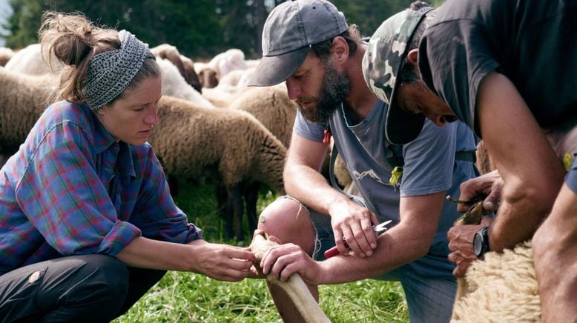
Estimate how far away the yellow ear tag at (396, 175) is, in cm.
323.4
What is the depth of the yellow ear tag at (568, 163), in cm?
208.4
